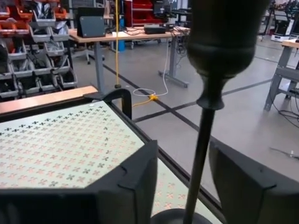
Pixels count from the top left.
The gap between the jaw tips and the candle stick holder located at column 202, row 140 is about 0.020 metres.
